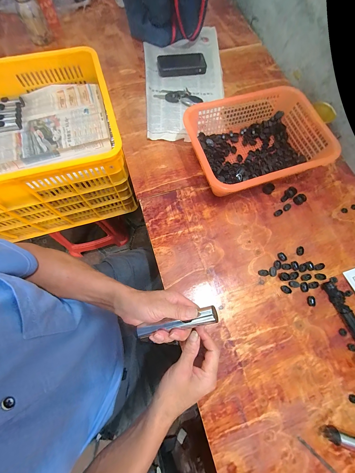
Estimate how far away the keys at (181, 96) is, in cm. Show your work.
Edge pixels: (156, 91), (203, 101)
True span ≈ 15.3 cm
Apparent span = sqrt((203 - 156)^2 + (101 - 91)^2) = 48 px
Focal length ≈ 190 px
Distance = focal length * true span / apparent span = 190 * 15.3 / 48 = 60.6 cm
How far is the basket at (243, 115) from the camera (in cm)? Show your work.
Edge pixels: (195, 155), (321, 118)
True span ≈ 34.8 cm
Apparent span = sqrt((321 - 195)^2 + (155 - 118)^2) = 131 px
Distance = focal length * true span / apparent span = 190 * 34.8 / 131 = 50.5 cm
